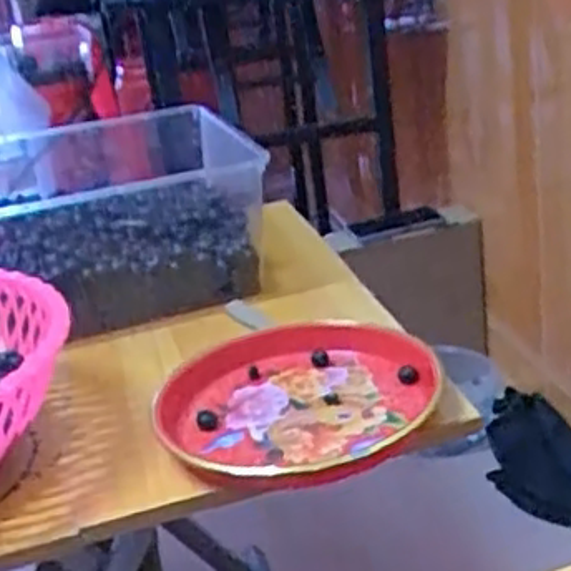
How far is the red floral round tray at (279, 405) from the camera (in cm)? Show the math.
Endpoints: (156, 429), (443, 382)
Actual span ≈ 22.6 cm
Span in pixels = √((443 - 156)² + (429 - 382)²) = 291 px
Focal length ≈ 920 px
Depth = focal length × actual span / span in pixels = 920 × 22.6 / 291 = 71.5 cm
